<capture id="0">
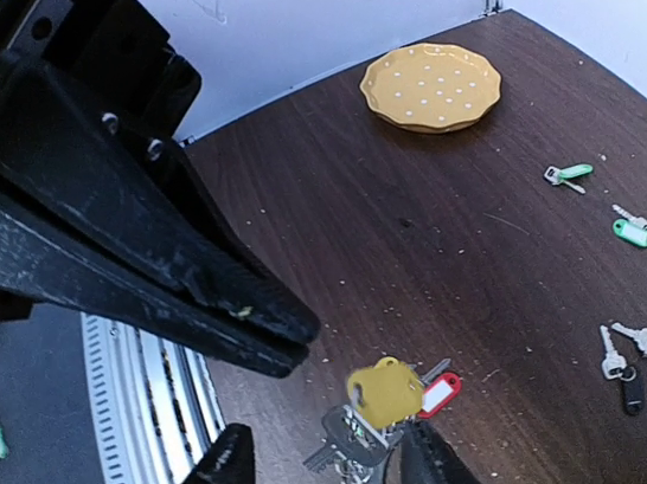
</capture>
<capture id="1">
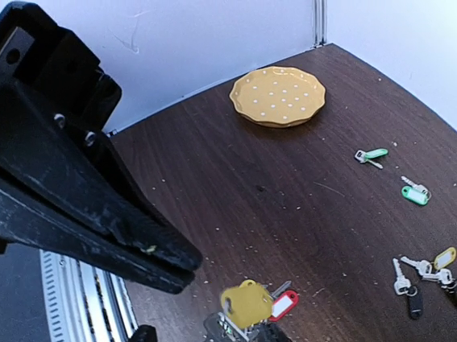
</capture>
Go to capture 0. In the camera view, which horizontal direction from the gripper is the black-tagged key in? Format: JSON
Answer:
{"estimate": "right"}
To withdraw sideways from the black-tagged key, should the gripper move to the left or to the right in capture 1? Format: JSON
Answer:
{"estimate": "left"}
